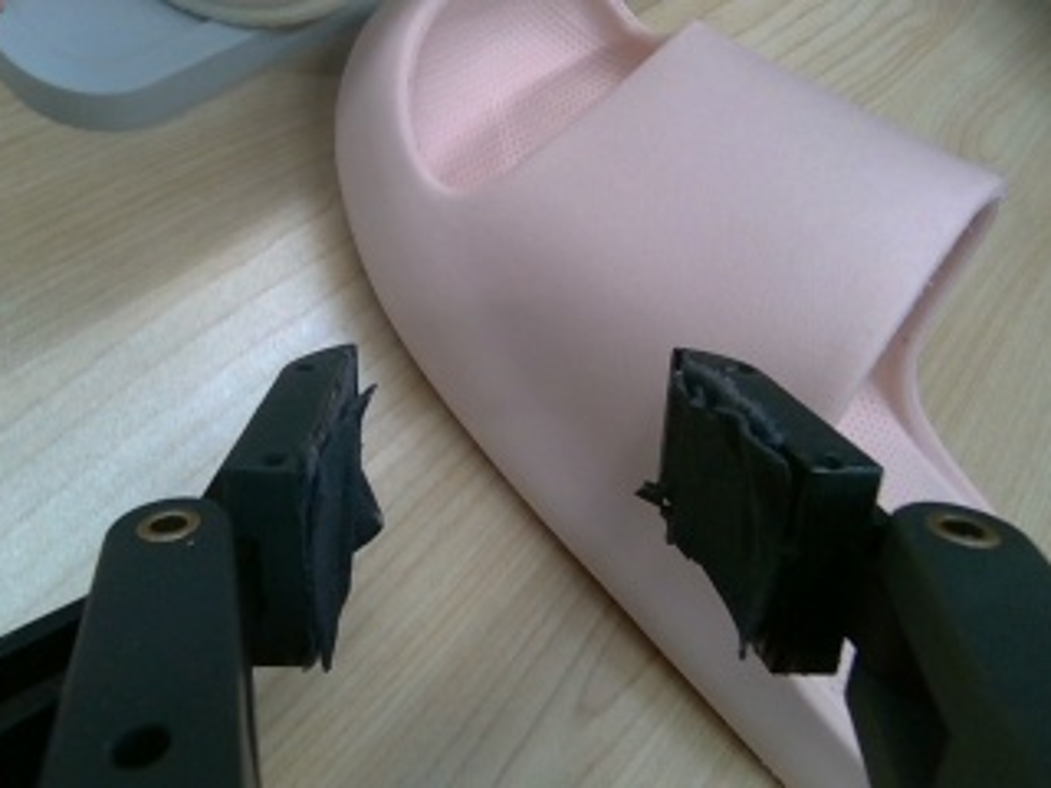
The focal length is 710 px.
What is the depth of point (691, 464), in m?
0.095
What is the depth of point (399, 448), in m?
0.162
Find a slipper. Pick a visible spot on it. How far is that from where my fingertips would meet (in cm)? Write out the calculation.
Where the fingertips would meet: at (508, 434), depth ≈ 11.2 cm
Slipper: at (625, 198), depth ≈ 13.0 cm
Ahead = object depth − fingertip depth = 13.0 − 11.2 = 1.8 cm
Right of the fingertips ≈ 2.3 cm
Down from the fingertips ≈ -4.2 cm
Total distance = √(ahead² + right² + down²) = √(1.8² + 2.3² + (-4.2)²) = 5.1 cm
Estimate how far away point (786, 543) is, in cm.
7.5
